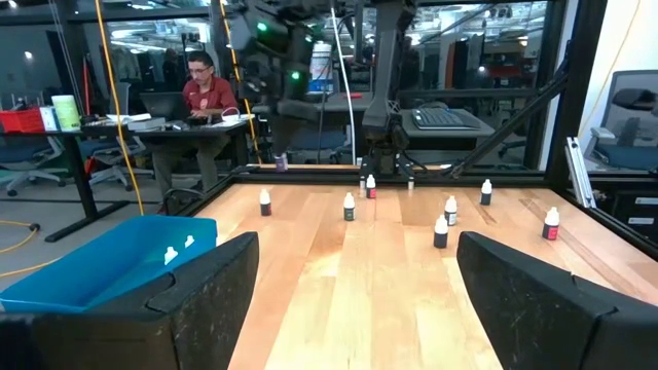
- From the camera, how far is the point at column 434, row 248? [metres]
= 0.485
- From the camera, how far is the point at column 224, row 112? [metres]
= 2.202
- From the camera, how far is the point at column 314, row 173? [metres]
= 0.822
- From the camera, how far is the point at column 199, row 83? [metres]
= 2.175
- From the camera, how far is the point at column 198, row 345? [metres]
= 0.069
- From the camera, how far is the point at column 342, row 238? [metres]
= 0.520
